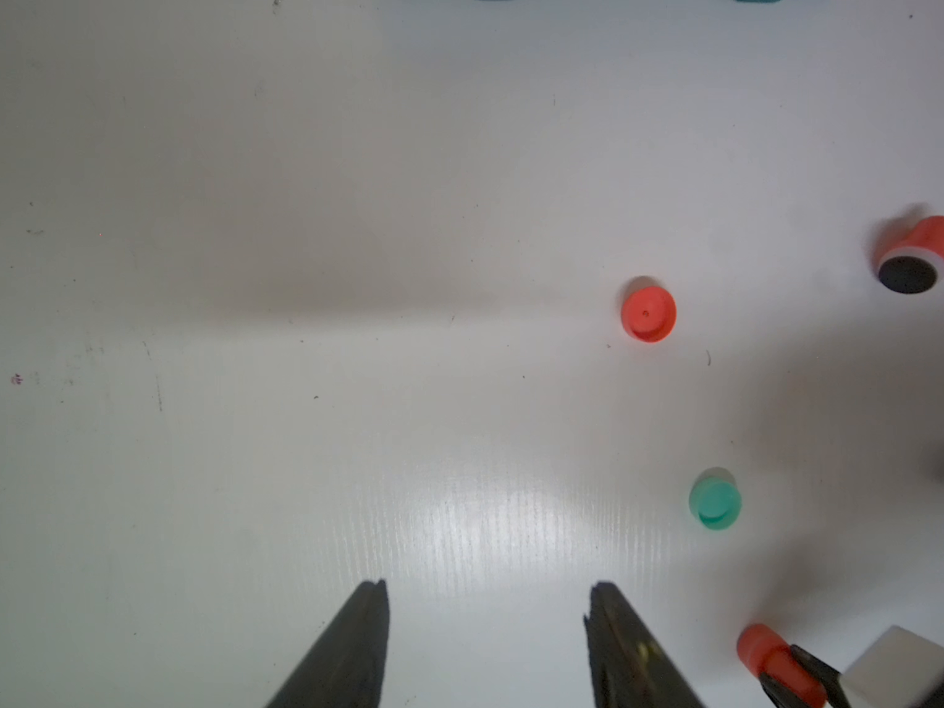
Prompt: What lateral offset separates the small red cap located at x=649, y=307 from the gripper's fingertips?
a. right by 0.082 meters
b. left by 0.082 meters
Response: a. right by 0.082 meters

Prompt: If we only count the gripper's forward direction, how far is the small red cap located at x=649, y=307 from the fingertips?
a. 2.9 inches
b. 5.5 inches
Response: b. 5.5 inches

